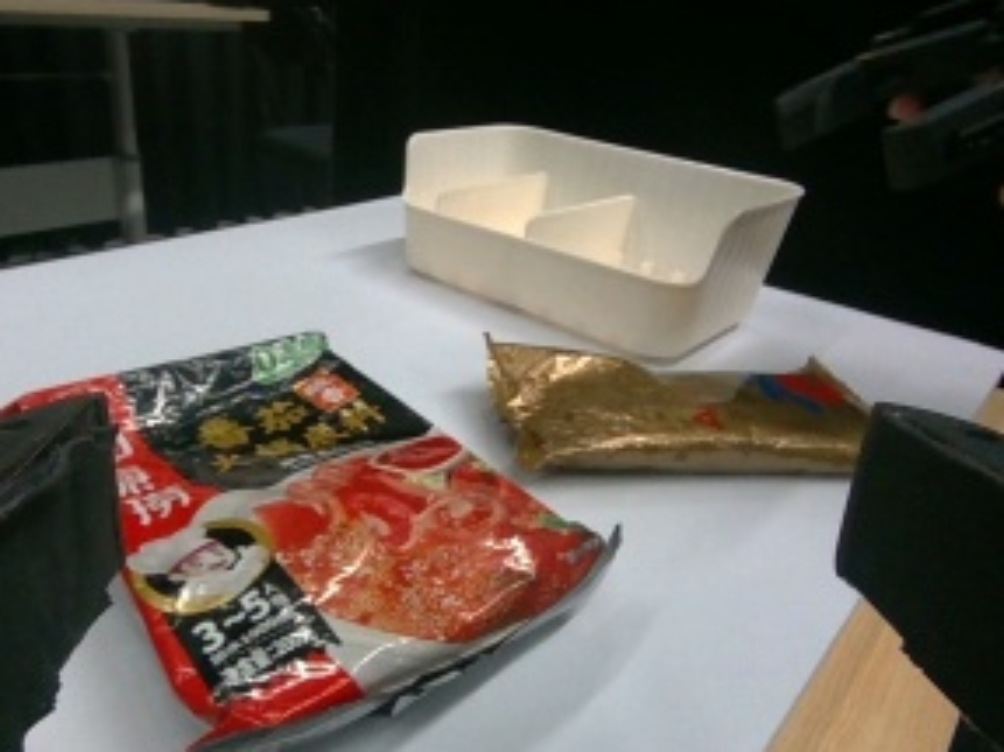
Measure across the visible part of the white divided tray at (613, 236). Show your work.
Real size ≈ 23.4 cm
Opposite edges: (403, 202), (763, 278)
Size in the image = √((763 − 403)² + (278 − 202)²) = 368 px
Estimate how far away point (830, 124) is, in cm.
34.8
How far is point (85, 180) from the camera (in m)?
1.808
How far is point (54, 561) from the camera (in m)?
0.075
